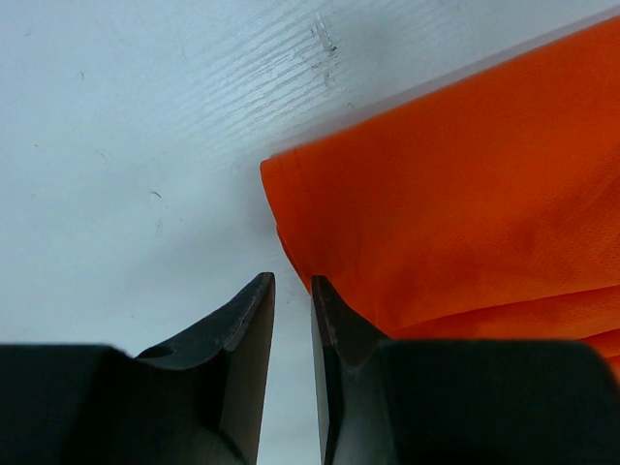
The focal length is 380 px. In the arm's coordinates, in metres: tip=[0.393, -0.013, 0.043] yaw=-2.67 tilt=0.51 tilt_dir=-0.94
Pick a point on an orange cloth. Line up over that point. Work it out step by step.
Orange cloth: pixel (457, 215)
Where the gripper would land: (296, 266)
Error right in the picture ≈ 0.062 m
Error up in the picture ≈ 0.025 m
Picture right, in the arm's axes = (cos(yaw), sin(yaw)) = (cos(-2.67), sin(-2.67)) = (-0.891, -0.454)
Picture up, in the arm's axes = (-sin(yaw), cos(yaw)) = (0.454, -0.891)
Move = error right * picture right + error up * picture up = 0.062 * (-0.891, -0.454) + 0.025 * (0.454, -0.891) = (-0.044, -0.050) m
New position = tip + move = (0.393, -0.013) + (-0.044, -0.050) = (0.349, -0.063) m
Length of the move = sqrt((-0.044)^2 + (-0.050)^2) = 0.067 m
Lined up to begin with (within 0.02 m)? 0.067 >= 0.02, so no
